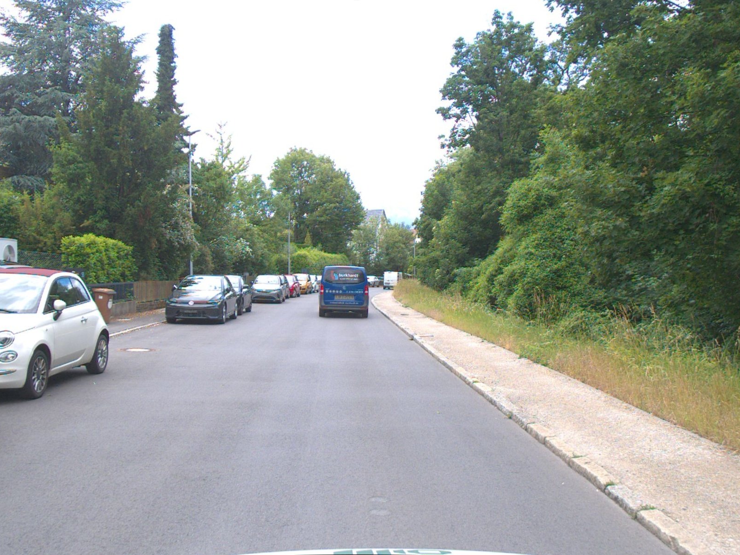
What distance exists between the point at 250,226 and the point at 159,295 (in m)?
24.5

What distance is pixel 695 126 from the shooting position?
1281cm

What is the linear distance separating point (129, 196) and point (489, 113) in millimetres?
19502

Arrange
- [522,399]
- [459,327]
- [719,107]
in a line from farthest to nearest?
1. [459,327]
2. [719,107]
3. [522,399]

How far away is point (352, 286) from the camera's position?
1063 inches

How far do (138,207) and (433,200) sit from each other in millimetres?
25815

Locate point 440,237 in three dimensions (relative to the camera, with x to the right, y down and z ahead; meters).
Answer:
(3.96, -2.15, 41.91)

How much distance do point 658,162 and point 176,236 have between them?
2055 centimetres

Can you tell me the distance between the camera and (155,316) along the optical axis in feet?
82.2

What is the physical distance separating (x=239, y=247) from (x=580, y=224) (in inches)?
1434

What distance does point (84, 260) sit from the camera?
2082 centimetres

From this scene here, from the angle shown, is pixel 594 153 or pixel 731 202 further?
pixel 594 153

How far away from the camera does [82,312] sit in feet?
34.2

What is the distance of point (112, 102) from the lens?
82.8 feet

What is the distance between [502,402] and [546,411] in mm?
772

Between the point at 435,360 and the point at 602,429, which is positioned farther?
the point at 435,360

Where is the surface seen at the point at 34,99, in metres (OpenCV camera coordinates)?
(-16.40, -8.29, 36.17)

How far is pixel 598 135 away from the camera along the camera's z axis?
16036mm

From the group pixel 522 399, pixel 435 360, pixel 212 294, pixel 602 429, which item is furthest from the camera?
pixel 212 294

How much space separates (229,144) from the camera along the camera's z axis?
66885 mm

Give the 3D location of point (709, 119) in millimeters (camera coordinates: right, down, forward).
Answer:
(5590, -2482, 12407)

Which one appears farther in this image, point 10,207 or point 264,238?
point 264,238

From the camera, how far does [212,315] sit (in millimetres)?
22357
